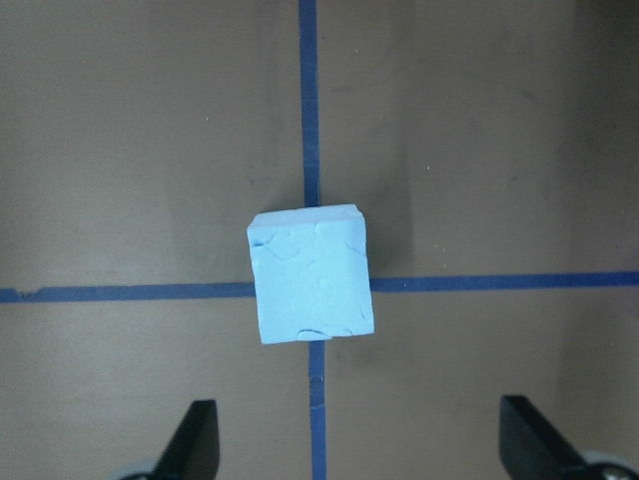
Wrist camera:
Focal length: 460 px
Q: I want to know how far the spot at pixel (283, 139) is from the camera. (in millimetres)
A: About 276 mm
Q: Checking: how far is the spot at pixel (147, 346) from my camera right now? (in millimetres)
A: About 302 mm
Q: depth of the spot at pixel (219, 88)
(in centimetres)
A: About 27 cm
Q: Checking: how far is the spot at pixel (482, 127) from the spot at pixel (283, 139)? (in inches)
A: About 5 in
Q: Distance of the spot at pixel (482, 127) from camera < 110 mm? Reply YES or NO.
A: NO
